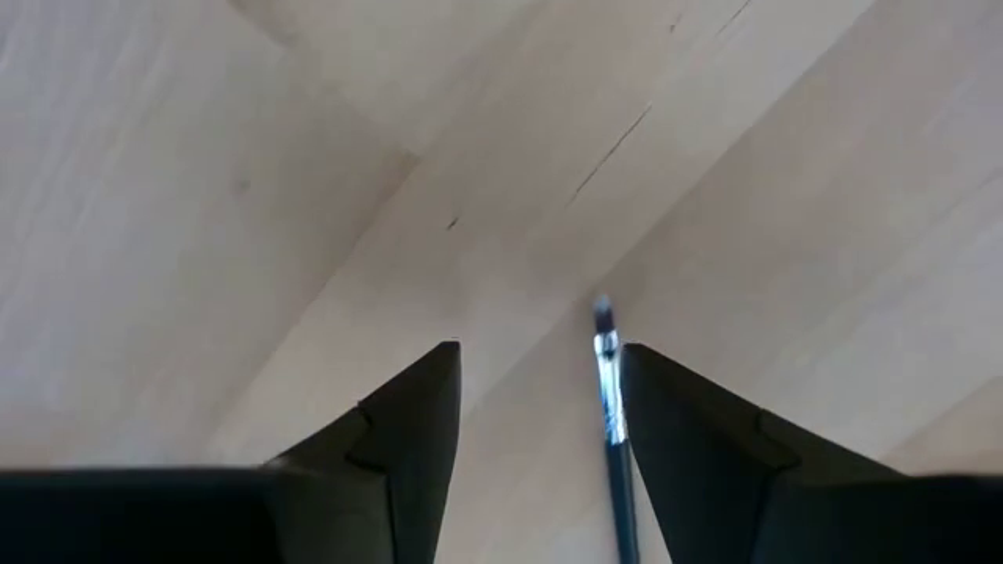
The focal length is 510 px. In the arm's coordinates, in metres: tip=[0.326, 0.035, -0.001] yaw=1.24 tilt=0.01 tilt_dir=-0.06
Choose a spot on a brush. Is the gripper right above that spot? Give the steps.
Brush: pixel (608, 390)
Spot straight below the gripper: (543, 336)
Gap right in the image: about 0.017 m
Gap up in the image: about -0.015 m
Image right, in the arm's axes = (cos(yaw), sin(yaw)) = (cos(1.24), sin(1.24)) = (0.325, 0.946)
Image up, in the arm's axes = (-sin(yaw), cos(yaw)) = (-0.946, 0.325)
Move = gap right * image right + gap up * image up = 0.017 * (0.325, 0.946) + (-0.015) * (-0.946, 0.325) = (0.020, 0.011) m
Goal = tip + move = (0.326, 0.035) + (0.020, 0.011) = (0.346, 0.046) m
Distance to move = sqrt(0.020^2 + 0.011^2) = 0.023 m
Lined up (within 0.02 m)? 0.023 >= 0.02, so no
